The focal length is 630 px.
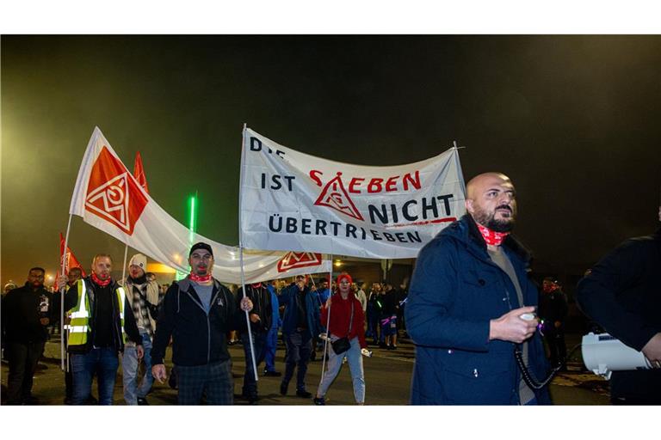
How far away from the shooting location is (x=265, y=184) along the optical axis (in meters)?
8.37

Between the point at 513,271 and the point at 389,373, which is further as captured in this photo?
the point at 389,373

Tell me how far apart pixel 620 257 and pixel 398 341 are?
2055cm

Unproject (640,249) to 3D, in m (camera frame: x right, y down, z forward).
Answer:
(1.76, 0.17, 3.61)

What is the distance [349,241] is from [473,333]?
5187mm

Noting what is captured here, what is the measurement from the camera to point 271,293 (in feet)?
45.2

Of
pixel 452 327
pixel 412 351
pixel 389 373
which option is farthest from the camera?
pixel 412 351

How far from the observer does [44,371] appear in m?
13.6

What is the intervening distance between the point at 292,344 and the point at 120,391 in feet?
9.82

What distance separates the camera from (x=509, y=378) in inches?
129

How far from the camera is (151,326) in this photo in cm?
1080

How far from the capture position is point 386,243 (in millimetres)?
8227

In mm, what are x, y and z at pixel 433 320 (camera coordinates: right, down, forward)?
(508, 496, 3137)

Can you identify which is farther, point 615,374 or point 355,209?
point 355,209

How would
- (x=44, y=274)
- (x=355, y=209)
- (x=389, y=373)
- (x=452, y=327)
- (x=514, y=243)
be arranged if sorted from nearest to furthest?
1. (x=452, y=327)
2. (x=514, y=243)
3. (x=355, y=209)
4. (x=44, y=274)
5. (x=389, y=373)

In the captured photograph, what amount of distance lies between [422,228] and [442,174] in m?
0.84

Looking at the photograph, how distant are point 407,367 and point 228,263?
21.1 ft

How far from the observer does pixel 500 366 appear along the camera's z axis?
3.24 meters

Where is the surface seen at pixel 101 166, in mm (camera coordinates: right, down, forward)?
(-3216, -754, 8898)

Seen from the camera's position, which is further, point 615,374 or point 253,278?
point 253,278

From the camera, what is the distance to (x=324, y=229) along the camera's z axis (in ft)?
27.2

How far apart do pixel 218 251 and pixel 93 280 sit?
2616mm

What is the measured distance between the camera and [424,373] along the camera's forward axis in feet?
10.9
